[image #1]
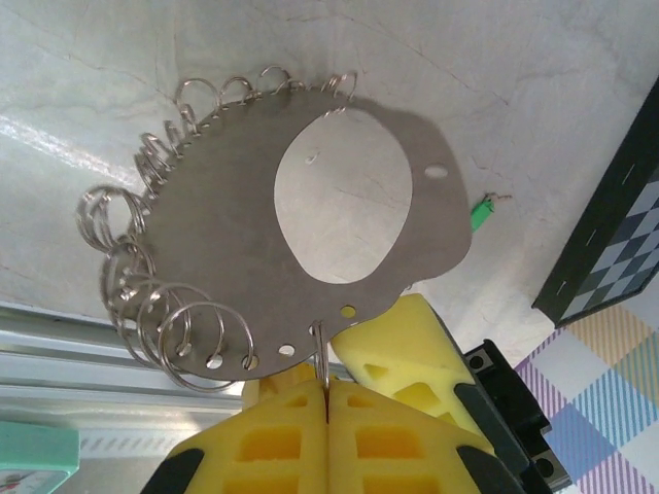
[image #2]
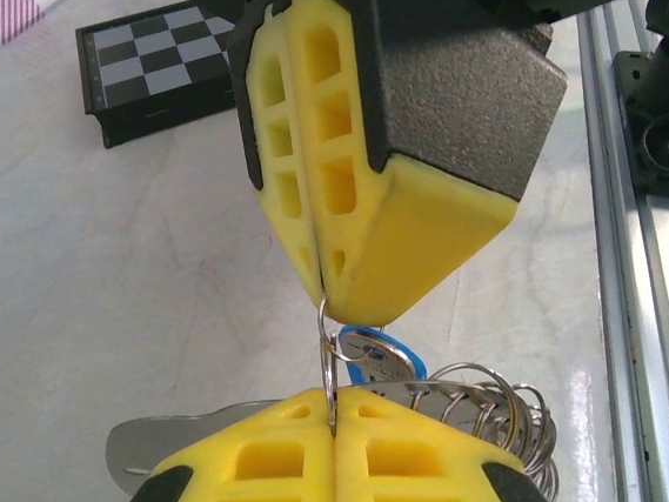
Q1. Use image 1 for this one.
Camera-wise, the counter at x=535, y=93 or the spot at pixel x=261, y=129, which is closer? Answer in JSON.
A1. {"estimate": "spot at pixel x=261, y=129"}

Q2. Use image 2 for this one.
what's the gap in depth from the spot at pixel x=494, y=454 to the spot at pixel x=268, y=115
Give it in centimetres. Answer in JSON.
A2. {"estimate_cm": 3.3}

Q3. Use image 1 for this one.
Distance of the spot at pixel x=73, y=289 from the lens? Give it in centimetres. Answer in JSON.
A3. {"estimate_cm": 24.2}

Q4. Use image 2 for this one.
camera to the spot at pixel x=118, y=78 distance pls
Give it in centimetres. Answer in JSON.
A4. {"estimate_cm": 44.6}

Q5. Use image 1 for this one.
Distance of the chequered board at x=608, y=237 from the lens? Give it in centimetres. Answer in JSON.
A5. {"estimate_cm": 43.2}

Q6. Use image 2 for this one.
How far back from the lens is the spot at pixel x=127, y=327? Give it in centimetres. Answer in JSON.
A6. {"estimate_cm": 31.9}

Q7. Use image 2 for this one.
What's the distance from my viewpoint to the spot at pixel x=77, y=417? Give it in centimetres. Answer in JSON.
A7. {"estimate_cm": 28.2}

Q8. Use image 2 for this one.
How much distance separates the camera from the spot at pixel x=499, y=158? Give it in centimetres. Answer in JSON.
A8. {"estimate_cm": 8.3}

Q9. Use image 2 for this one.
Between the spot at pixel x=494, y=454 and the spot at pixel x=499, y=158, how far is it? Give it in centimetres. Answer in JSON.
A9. {"estimate_cm": 5.0}

